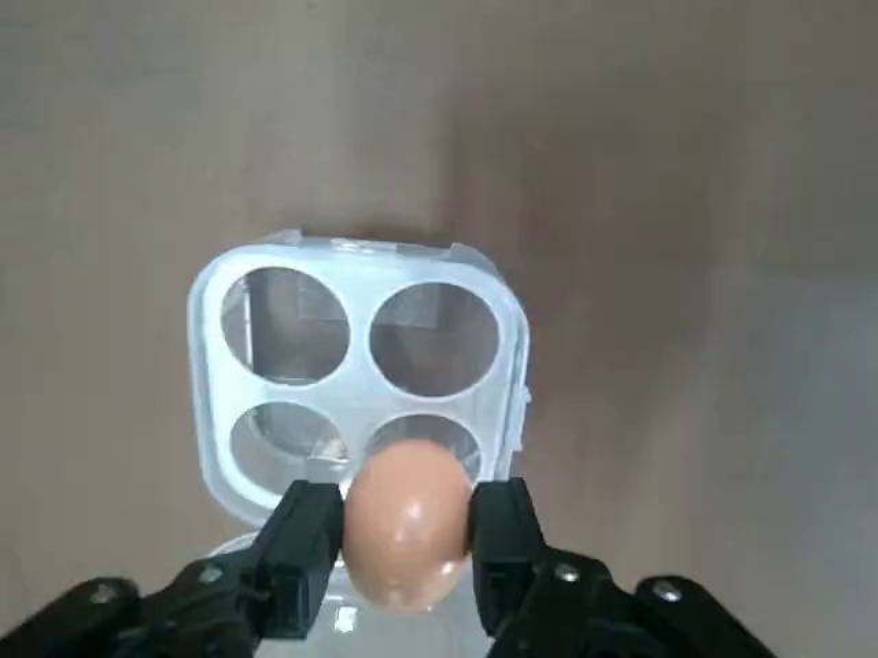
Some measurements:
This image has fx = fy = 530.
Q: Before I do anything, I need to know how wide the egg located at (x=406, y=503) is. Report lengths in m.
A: 0.03
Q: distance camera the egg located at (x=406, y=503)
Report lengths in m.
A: 0.12
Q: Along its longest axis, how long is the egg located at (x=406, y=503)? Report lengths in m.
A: 0.04
